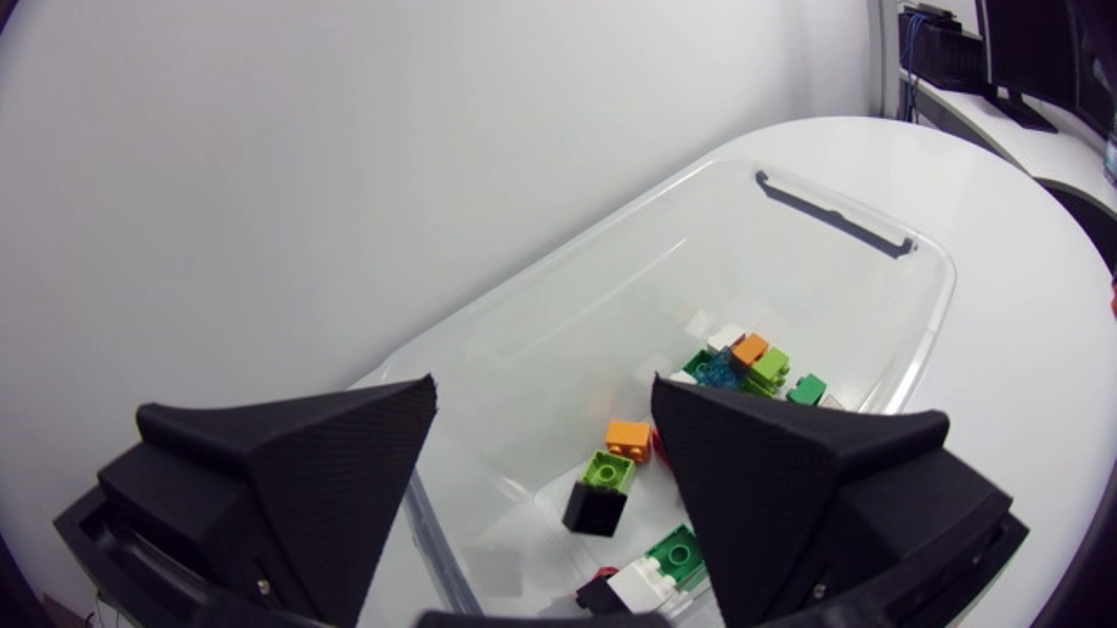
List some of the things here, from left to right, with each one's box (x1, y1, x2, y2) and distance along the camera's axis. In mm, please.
clear plastic bin: [365, 159, 955, 616], 240 mm
black toy block: [562, 483, 627, 537], 219 mm
black toy block: [576, 576, 630, 616], 168 mm
green toy block: [581, 450, 635, 492], 271 mm
orange toy block: [606, 420, 651, 462], 271 mm
white toy block: [607, 556, 677, 614], 164 mm
green toy block: [646, 525, 705, 590], 188 mm
white toy block: [707, 324, 745, 354], 309 mm
orange toy block: [731, 333, 768, 366], 290 mm
green toy block: [747, 347, 789, 391], 269 mm
green toy block: [787, 373, 826, 405], 245 mm

